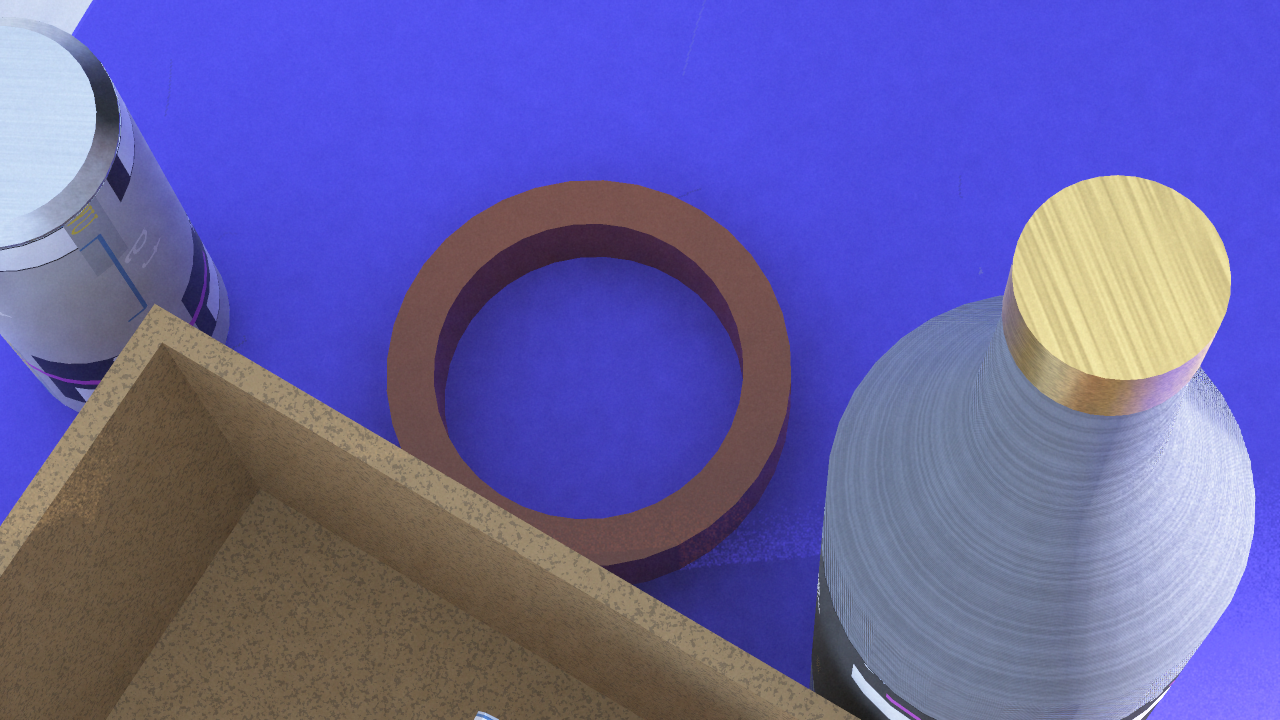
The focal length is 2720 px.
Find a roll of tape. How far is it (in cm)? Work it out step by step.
Pixel: (617, 234)
Endpoints: (430, 258), (777, 462)
Size in the image = √((777 - 430)² + (462 - 258)²) = 403 px
Actual size ≈ 10.0 cm
Depth = focal length · actual size / size in the image = 2720 · 10.0 / 403 = 67.5 cm
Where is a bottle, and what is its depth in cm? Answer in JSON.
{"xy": [1042, 481], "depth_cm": 42.2}
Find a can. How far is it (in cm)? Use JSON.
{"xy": [85, 219], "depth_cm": 57.4}
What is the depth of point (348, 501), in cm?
61.8
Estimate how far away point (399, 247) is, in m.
0.703
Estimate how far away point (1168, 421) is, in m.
0.406
